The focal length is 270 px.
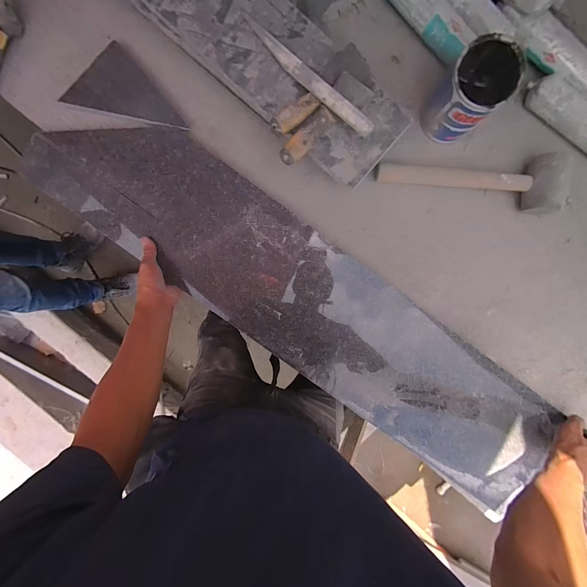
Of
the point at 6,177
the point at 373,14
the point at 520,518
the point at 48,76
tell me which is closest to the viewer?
the point at 520,518

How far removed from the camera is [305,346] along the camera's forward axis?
0.567 metres

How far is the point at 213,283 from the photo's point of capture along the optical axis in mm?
560

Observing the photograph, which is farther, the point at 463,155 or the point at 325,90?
the point at 463,155

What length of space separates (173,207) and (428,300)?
0.556 meters

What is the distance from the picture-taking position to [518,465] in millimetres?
585

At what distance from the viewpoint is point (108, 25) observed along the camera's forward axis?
1.667 feet

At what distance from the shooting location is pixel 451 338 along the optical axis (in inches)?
21.51

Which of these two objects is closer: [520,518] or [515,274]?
[520,518]

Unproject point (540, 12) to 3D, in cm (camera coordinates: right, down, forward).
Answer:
(40.7, -46.4, 44.7)

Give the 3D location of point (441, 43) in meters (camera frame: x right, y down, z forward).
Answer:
(0.261, -0.440, 0.476)

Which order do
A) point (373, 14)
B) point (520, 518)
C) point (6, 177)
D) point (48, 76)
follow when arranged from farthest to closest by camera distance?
point (6, 177) → point (48, 76) → point (373, 14) → point (520, 518)

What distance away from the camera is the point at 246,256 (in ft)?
1.801

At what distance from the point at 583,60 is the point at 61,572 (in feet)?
2.907

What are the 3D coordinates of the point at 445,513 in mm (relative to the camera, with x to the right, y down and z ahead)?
(815, 1182, 1458)

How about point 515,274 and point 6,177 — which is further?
point 6,177

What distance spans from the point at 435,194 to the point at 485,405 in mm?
451

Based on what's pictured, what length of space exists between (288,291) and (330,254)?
113 mm

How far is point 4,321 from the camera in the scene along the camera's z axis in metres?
1.454

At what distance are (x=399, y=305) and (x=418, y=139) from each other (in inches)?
12.81

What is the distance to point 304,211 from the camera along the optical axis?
55.9cm

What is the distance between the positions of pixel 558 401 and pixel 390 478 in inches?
47.60

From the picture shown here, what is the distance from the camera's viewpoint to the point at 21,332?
4.640 feet
